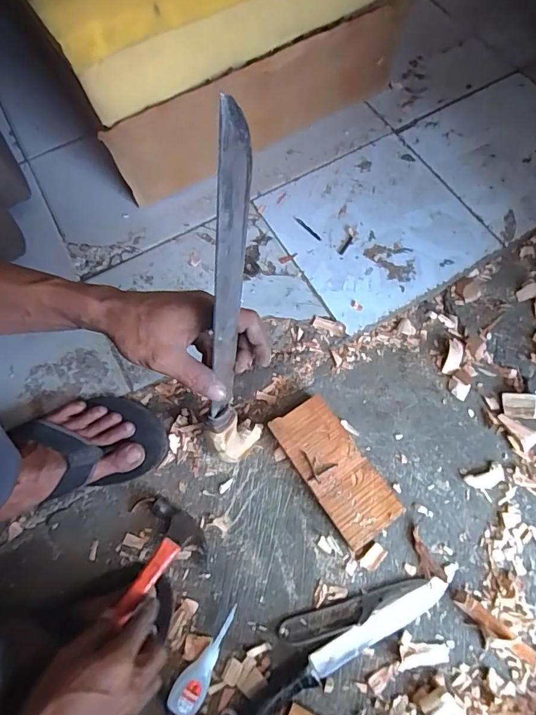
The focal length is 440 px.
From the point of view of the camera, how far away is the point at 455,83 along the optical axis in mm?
783

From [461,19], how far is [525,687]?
1.071m

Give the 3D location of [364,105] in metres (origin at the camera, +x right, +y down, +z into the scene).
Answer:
(0.175, -0.455, 0.745)

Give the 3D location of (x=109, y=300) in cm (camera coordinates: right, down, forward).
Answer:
(-13.1, -4.9, 37.2)

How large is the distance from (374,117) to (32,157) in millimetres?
614

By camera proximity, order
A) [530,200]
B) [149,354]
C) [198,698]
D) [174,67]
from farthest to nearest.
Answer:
1. [530,200]
2. [174,67]
3. [198,698]
4. [149,354]

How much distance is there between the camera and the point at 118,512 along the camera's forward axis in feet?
1.902

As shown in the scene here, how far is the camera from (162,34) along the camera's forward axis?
50.3 centimetres

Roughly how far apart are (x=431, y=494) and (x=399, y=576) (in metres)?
0.101

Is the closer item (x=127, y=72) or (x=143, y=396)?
(x=127, y=72)

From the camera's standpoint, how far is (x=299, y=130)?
28.92 inches

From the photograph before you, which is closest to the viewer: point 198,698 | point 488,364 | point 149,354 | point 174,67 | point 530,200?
point 149,354

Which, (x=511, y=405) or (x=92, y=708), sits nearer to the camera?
(x=92, y=708)

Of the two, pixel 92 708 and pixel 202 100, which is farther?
pixel 202 100

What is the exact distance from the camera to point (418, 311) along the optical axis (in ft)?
2.084

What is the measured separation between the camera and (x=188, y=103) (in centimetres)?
58.2

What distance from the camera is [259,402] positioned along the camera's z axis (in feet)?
2.007

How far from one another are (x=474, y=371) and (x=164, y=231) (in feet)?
1.698

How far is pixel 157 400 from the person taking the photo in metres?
0.622

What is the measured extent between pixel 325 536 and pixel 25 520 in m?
0.373

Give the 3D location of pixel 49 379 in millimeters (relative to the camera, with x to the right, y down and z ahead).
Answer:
(-301, 27, 636)

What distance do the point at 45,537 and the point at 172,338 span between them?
14.70 inches

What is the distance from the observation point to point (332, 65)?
656mm
